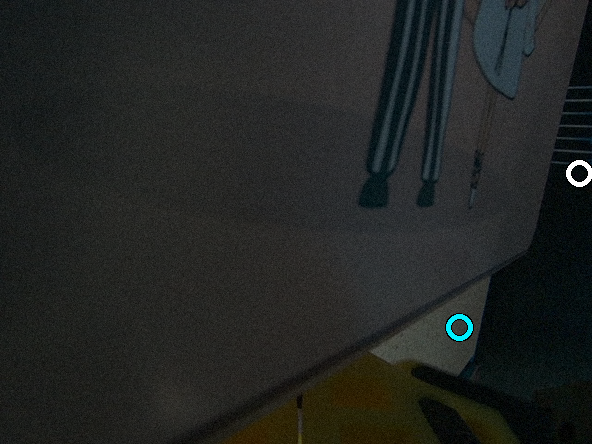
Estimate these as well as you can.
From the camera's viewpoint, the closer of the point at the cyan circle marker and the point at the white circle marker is the point at the cyan circle marker.
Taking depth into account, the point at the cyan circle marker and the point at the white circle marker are 306 mm apart.
